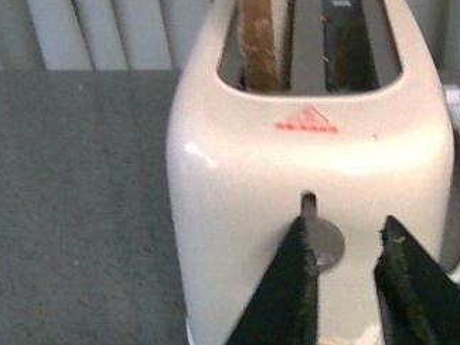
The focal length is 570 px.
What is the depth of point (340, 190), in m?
0.208
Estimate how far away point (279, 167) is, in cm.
20.8
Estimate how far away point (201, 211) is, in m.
0.223
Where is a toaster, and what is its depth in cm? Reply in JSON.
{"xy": [348, 147], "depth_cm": 21.1}
